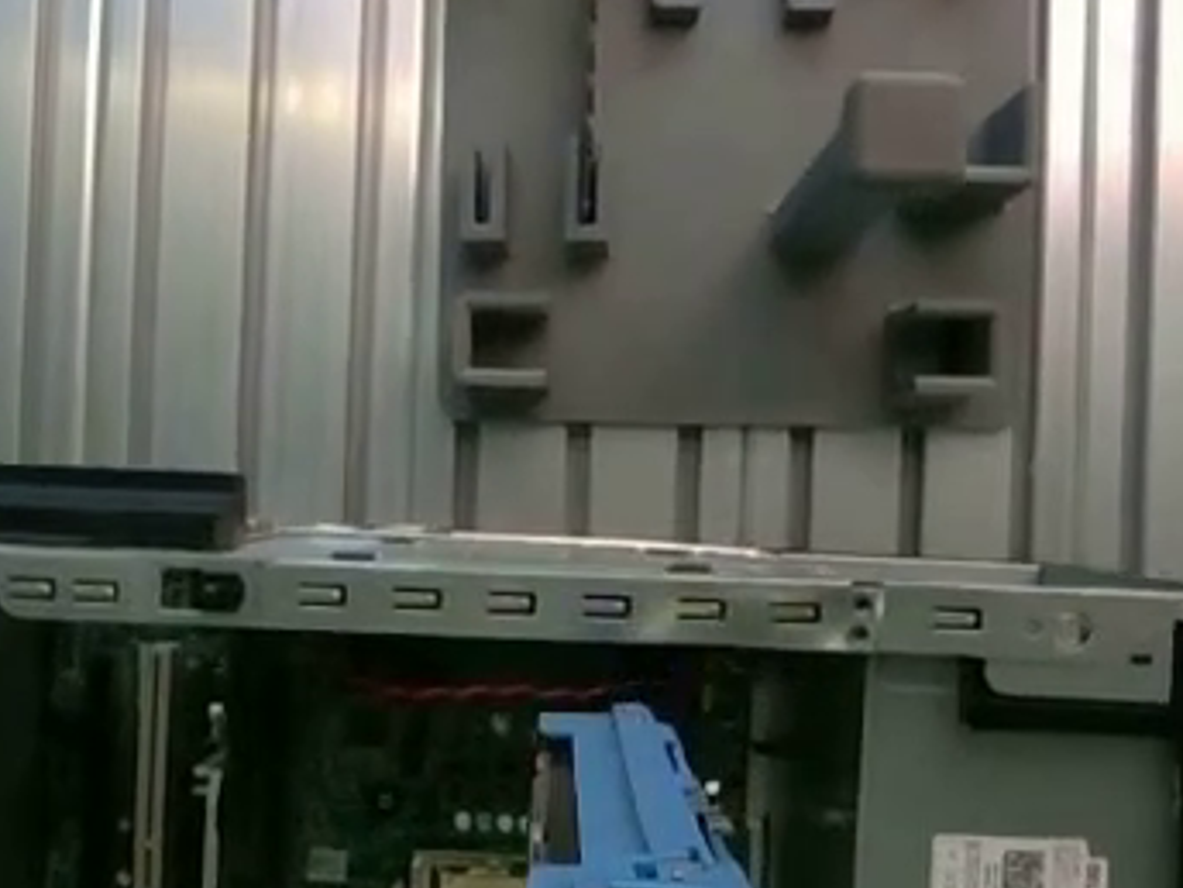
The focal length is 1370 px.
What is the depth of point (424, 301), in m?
0.487
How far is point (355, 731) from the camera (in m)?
0.471
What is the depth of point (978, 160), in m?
0.472
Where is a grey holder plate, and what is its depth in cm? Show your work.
Position in the image: (741, 111)
Edges: (445, 117), (1033, 117)
Span in pixels = 1033 - 445 = 588 px
Actual span ~ 20.0 cm
Distance from the camera = focal length * actual span / span in pixels = 1370 * 20.0 / 588 = 46.6 cm
